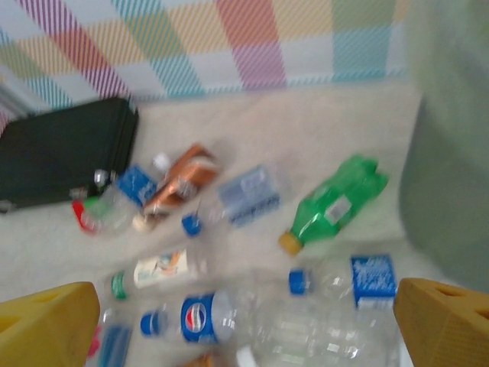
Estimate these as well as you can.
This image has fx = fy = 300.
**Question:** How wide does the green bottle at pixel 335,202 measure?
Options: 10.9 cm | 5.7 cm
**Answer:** 5.7 cm

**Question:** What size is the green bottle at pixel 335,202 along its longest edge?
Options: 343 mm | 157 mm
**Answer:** 157 mm

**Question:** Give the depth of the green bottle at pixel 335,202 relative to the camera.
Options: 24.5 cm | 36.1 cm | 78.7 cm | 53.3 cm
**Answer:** 36.1 cm

